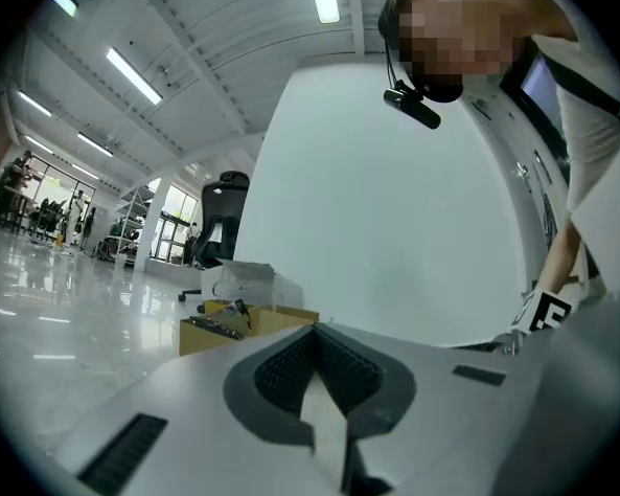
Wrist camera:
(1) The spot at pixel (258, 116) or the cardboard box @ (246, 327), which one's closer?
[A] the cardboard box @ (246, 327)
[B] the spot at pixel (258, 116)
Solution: [A] the cardboard box @ (246, 327)
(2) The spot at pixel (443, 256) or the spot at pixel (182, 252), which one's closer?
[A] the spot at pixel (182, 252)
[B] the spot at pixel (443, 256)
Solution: [B] the spot at pixel (443, 256)
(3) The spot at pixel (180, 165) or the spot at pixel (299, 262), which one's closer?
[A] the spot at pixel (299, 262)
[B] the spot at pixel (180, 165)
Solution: [A] the spot at pixel (299, 262)
